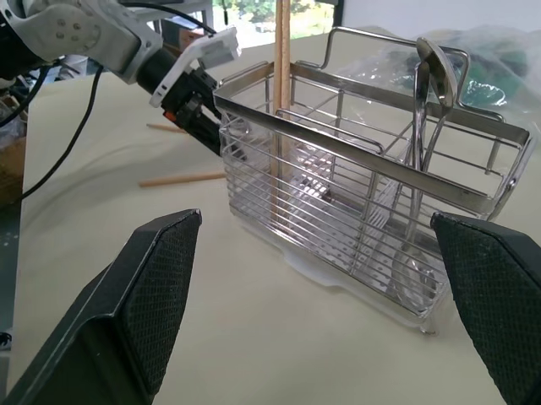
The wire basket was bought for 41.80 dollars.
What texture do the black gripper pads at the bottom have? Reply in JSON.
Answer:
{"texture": "fine mesh-like grid"}
How far from the camera would you say the spot at (281, 67) is (millimeters)?
Answer:
280
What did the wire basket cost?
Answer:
The wire basket cost 41.80 dollars.
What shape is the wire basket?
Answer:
A rectangular box
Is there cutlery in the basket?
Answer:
Yes, there is.
